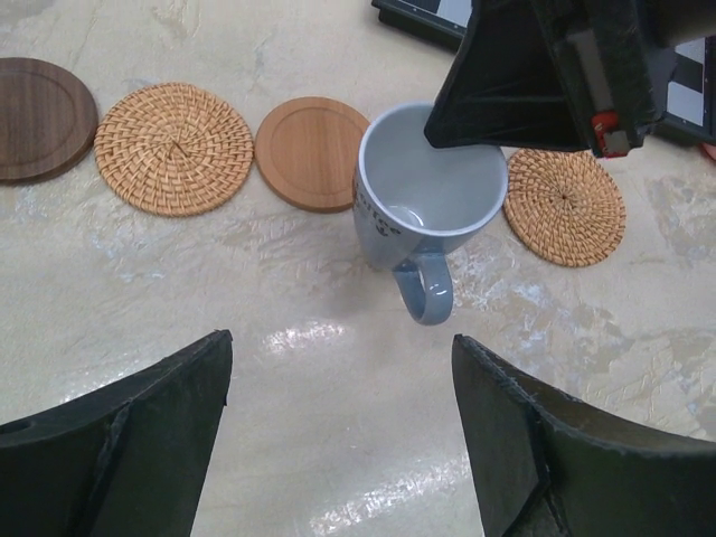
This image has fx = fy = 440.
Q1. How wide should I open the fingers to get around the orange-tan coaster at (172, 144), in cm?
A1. about 9.7 cm

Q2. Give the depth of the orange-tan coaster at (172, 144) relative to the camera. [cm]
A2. about 28.6 cm

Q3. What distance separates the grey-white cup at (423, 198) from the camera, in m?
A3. about 0.246 m

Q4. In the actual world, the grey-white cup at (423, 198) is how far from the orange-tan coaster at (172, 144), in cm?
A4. about 17.0 cm

